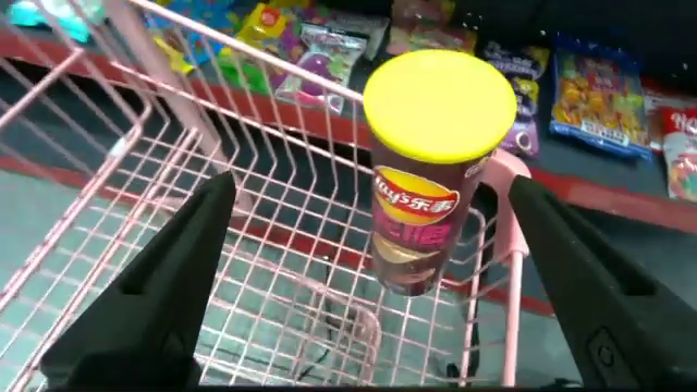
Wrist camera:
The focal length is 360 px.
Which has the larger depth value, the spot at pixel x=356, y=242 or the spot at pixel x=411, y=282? The spot at pixel x=356, y=242.
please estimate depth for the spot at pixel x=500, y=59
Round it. 0.63 meters.
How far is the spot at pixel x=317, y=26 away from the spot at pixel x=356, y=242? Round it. 0.49 meters.
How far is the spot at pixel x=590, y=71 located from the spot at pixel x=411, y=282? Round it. 0.57 meters.
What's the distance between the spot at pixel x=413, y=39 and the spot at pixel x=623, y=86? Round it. 0.37 meters.
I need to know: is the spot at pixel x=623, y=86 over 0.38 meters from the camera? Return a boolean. True
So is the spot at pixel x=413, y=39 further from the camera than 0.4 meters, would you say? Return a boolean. True
